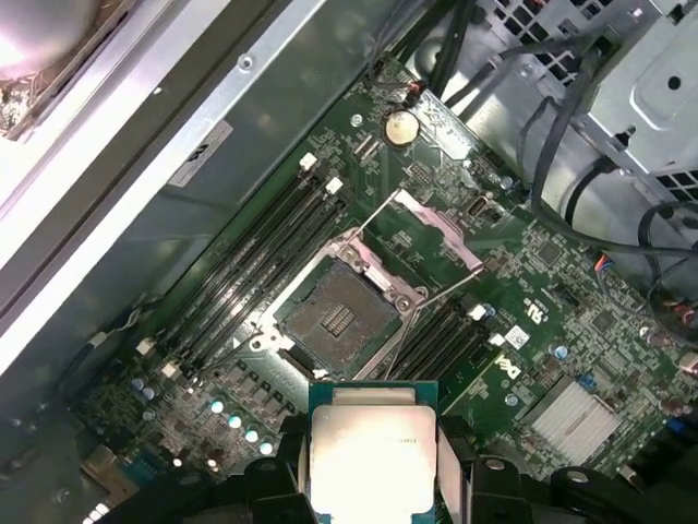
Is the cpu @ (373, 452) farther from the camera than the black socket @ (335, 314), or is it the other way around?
The black socket
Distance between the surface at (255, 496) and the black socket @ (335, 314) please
Roughly 18.3 cm
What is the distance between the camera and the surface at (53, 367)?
Roughly 20.2 cm
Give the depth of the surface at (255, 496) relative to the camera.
Roughly 9.2 cm
